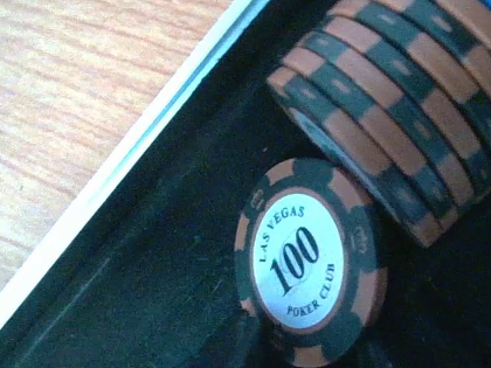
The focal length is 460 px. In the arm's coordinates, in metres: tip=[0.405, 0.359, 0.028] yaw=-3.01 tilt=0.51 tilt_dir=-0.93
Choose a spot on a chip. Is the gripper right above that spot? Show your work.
Chip: at (311, 275)
Where the gripper would land: (308, 332)
Offset right in the picture ≈ 0.004 m
Offset up in the picture ≈ 0.016 m
Picture right, in the arm's axes = (cos(yaw), sin(yaw)) = (cos(-3.01), sin(-3.01)) = (-0.991, -0.131)
Picture up, in the arm's axes = (-sin(yaw), cos(yaw)) = (0.131, -0.991)
Move = offset right × picture right + offset up × picture up = 0.004 × (-0.991, -0.131) + 0.016 × (0.131, -0.991) = (-0.002, -0.016) m
New position = tip + move = (0.405, 0.359) + (-0.002, -0.016) = (0.403, 0.343) m
Distance to move = √((-0.002)² + (-0.016)²) = 0.016 m
Lined up (within 0.02 m)? 0.016 < 0.02, so yes
